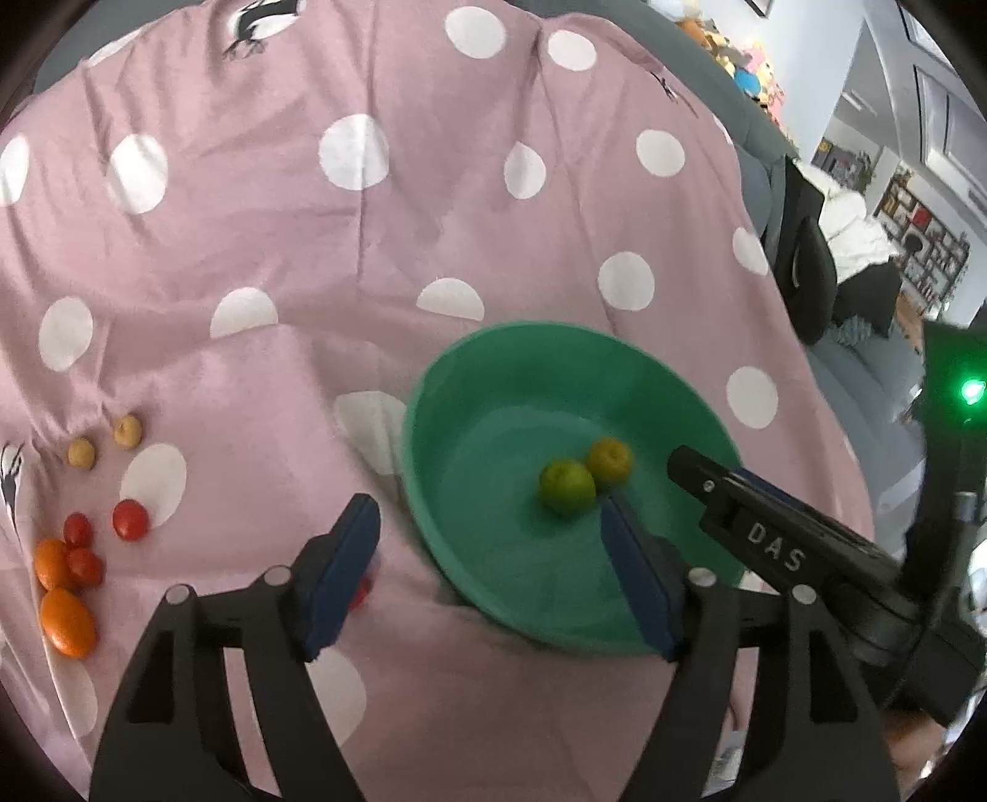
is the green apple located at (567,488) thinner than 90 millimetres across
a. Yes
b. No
a.
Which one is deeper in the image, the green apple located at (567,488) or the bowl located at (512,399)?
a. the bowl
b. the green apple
a.
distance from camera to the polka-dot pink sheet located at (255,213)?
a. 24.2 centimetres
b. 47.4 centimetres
a.
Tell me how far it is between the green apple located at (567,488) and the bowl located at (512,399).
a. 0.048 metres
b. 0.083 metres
b.
